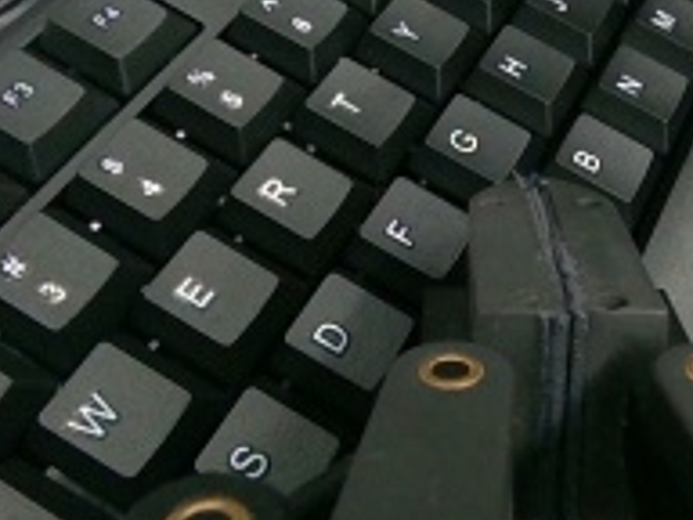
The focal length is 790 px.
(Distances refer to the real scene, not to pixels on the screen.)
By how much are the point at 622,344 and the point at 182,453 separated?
0.059m

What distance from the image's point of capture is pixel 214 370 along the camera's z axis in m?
0.108

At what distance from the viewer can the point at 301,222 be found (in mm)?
116

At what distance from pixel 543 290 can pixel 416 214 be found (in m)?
0.046

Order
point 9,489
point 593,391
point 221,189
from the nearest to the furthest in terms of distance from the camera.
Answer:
point 593,391 < point 9,489 < point 221,189

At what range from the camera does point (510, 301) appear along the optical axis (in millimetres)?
72

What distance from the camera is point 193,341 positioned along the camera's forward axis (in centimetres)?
10.9

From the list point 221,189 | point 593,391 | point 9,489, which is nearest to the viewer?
point 593,391

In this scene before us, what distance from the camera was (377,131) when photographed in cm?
12.3

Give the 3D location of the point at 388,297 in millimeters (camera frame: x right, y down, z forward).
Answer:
(6, 5, 115)

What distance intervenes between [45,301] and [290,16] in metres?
0.059

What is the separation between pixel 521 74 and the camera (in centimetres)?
13.1

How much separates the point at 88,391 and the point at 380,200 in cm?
4.7

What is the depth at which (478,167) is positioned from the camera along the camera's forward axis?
12.1cm

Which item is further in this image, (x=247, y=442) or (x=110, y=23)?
(x=110, y=23)

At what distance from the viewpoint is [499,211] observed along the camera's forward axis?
9.0 cm

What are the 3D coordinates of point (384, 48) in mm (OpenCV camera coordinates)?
(7, -36, 132)

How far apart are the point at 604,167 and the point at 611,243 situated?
0.155 ft

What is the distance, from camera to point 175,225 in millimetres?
116

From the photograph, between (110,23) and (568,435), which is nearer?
(568,435)

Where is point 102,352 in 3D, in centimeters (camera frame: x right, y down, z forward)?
(-3.0, 1.1, 10.7)

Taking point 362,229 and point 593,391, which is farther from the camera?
point 362,229
